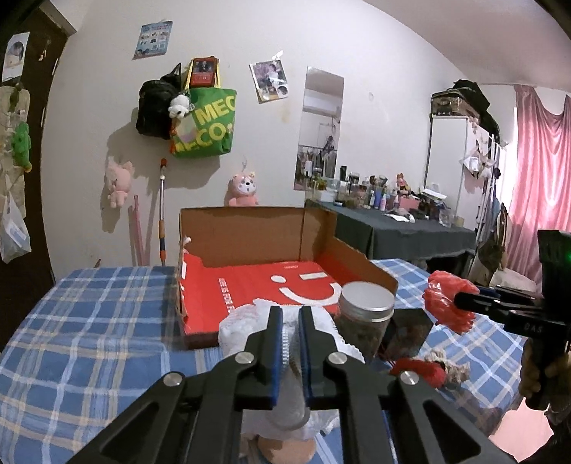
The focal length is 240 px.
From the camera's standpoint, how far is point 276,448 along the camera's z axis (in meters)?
0.14

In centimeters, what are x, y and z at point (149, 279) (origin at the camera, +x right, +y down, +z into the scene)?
(-28.7, 9.3, 42.6)

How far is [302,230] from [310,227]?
21mm

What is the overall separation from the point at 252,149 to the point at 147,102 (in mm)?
689

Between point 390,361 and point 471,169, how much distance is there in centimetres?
188.3

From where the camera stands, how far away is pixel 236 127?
127.6cm

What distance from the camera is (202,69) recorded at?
1.00m

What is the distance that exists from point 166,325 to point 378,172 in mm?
1801

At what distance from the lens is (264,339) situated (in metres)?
0.08

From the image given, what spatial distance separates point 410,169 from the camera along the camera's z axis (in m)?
1.83

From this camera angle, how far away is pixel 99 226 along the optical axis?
3.653ft

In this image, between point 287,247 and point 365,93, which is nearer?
point 287,247

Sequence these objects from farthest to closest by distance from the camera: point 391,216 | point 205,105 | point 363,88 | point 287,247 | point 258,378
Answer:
1. point 363,88
2. point 391,216
3. point 205,105
4. point 287,247
5. point 258,378

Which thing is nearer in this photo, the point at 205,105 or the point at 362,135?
the point at 205,105

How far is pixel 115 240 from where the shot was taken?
1.18 m

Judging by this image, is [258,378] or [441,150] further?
[441,150]

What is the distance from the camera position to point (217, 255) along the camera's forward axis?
50.8cm

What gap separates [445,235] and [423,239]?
26.2 cm

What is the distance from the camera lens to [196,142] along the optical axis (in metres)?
1.06

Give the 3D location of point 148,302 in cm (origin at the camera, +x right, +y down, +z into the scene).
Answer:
(-24.4, 11.8, 35.2)

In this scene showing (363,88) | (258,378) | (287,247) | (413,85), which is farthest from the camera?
(413,85)

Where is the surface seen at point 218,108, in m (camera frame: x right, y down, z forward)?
(-0.334, -0.629, 1.036)

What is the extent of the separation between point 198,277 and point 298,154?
4.006ft
